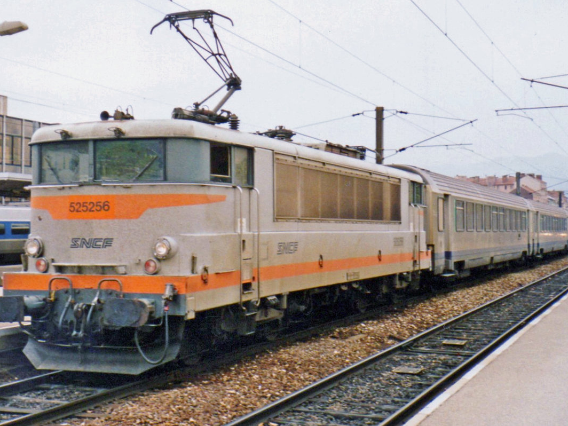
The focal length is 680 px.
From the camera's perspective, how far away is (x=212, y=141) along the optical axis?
333 inches

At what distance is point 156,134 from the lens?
8.23 m

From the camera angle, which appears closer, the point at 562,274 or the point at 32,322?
the point at 32,322

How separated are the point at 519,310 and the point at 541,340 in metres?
4.77

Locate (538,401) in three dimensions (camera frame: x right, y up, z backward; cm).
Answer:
(262, -194, -707)

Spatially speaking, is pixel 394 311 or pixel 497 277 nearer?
pixel 394 311

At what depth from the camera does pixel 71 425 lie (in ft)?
21.1

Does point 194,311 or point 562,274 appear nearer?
point 194,311

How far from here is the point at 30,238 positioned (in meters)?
8.56

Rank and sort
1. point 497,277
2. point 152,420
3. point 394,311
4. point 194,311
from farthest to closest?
point 497,277
point 394,311
point 194,311
point 152,420

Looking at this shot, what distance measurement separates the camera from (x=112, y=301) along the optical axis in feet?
24.9

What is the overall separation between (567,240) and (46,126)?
4146 cm

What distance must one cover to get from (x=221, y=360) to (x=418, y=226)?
26.5 ft

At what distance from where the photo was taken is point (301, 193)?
10506mm

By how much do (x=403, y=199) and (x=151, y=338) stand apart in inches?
318

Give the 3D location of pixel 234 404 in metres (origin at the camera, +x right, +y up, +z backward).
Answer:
(-0.52, -2.03, -7.20)

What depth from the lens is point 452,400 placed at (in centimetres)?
698

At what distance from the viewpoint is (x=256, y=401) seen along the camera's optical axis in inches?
292

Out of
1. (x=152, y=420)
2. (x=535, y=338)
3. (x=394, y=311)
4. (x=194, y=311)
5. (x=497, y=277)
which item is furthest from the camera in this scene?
(x=497, y=277)

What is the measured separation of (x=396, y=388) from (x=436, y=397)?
3.12ft

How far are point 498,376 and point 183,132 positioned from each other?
188 inches

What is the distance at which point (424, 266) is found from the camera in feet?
53.7

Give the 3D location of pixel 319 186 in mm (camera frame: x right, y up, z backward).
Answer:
(574, 436, -11019)
